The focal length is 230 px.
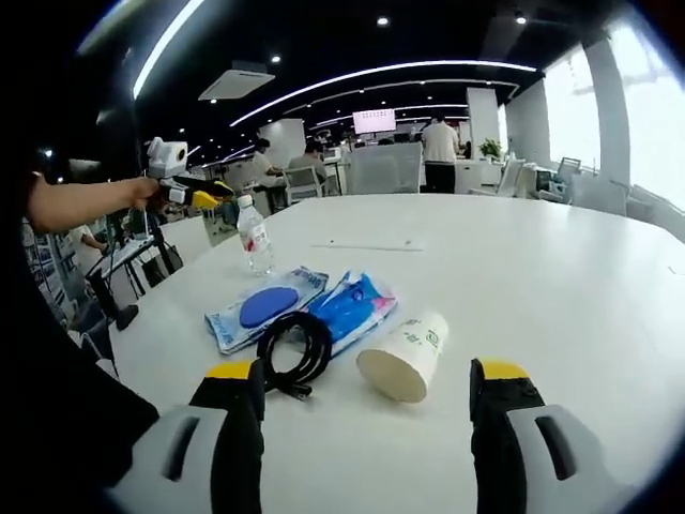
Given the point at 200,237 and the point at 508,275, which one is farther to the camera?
the point at 200,237

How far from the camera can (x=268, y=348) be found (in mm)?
272

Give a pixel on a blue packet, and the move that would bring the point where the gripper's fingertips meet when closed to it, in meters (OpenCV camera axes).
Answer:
(353,305), offset (-0.019, 0.008, 0.198)

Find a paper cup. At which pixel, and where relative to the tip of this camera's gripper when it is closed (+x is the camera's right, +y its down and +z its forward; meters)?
(405,356), offset (0.026, 0.020, 0.041)

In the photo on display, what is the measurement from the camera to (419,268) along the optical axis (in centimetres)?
43.1

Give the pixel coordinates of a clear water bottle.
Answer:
(254, 236)

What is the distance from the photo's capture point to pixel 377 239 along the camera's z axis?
579 millimetres

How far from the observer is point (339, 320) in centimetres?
30.5

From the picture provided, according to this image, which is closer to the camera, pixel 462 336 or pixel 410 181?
pixel 462 336

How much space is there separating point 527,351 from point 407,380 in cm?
17.8

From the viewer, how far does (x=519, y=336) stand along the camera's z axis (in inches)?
9.45

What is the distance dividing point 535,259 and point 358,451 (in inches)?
19.66

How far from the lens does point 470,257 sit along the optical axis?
1.454 feet

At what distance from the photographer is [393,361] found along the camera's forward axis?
0.569ft

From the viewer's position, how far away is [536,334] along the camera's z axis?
233 millimetres

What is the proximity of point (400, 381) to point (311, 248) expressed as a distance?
45.4 cm

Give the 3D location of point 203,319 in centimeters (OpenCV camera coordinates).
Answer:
(-29.9, 11.0, 35.3)

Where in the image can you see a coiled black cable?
[291, 348]

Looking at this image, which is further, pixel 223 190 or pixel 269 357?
pixel 223 190

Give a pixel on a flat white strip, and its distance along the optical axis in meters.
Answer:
(362, 244), 0.563 meters

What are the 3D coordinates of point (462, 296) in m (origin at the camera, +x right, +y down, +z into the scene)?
(0.168, 0.055, 0.339)

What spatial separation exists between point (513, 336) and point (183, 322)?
57.0 cm

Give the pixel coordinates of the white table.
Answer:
(557, 278)
